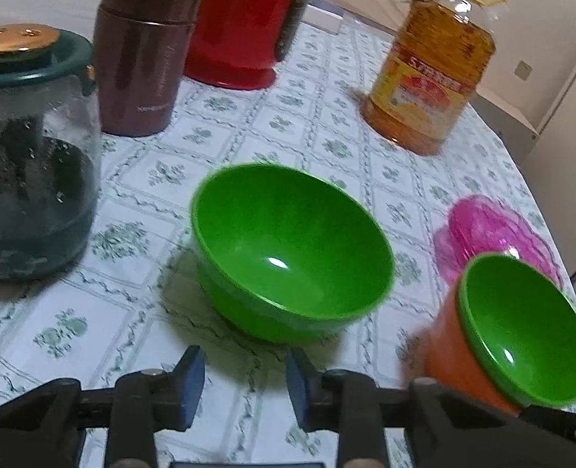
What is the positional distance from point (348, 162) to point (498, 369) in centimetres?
36.9

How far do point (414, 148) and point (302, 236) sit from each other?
430 mm

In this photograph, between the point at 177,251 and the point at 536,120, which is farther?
the point at 536,120

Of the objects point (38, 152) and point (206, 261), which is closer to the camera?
point (38, 152)

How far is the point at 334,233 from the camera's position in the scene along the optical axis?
33.3cm

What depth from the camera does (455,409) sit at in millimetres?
83

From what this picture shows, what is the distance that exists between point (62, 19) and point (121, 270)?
0.655 m

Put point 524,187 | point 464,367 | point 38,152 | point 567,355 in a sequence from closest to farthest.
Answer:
point 38,152 → point 464,367 → point 567,355 → point 524,187

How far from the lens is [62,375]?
20.7 cm

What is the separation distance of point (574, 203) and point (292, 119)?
1629 millimetres

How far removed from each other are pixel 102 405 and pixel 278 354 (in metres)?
0.212

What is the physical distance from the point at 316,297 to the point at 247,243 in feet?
0.237

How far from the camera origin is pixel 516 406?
9.02 inches

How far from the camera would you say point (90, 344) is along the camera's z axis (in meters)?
0.233

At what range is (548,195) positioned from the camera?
1.714 m

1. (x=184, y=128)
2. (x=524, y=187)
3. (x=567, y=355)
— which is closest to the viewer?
(x=567, y=355)

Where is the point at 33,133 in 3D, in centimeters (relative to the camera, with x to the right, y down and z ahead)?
(-13.3, -5.6, 17.6)

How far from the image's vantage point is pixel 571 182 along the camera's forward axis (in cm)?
156.4

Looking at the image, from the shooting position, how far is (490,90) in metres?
1.859

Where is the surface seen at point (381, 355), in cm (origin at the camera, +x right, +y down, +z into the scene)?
(7.9, 10.0, 31.8)

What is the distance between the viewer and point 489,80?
185.1 centimetres

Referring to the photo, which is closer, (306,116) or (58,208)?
(58,208)

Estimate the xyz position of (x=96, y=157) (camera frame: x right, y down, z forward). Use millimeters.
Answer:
(-124, -52, 239)
